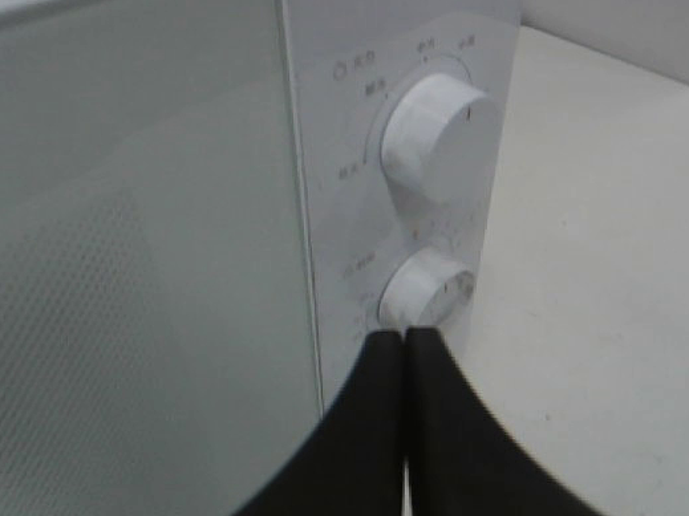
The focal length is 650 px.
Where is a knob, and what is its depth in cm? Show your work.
Pixel: (441, 137)
Opposite edges: (416, 191), (469, 85)
Size in pixels = √((469 − 416)² + (191 − 85)²) = 119 px
Real size ≈ 4.1 cm
Depth = focal length × real size / size in pixels = 650 × 4.1 / 119 = 22.4 cm
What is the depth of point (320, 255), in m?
0.228
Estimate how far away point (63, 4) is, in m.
0.126
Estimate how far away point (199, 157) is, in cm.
16.7
